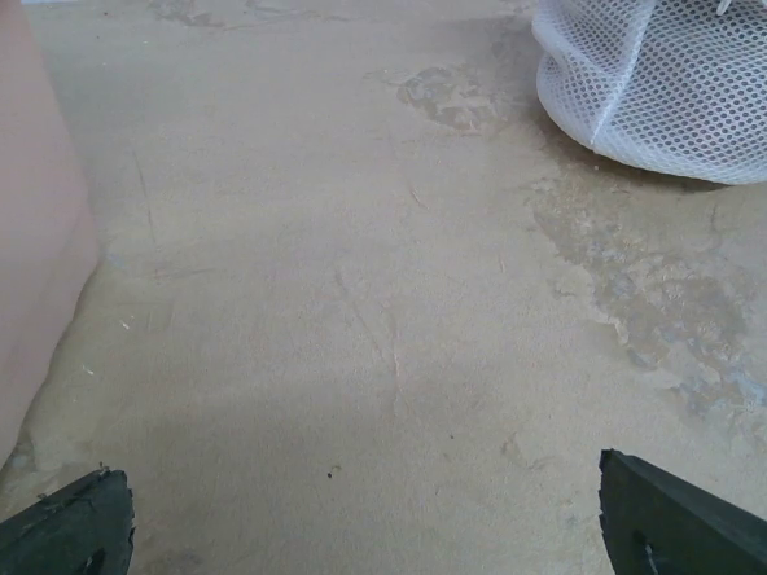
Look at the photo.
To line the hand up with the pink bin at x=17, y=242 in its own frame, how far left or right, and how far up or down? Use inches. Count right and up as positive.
-4.4, 0.8
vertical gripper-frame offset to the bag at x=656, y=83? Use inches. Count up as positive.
2.6
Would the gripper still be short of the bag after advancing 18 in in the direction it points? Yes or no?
no
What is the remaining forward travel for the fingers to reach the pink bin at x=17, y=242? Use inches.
3.4
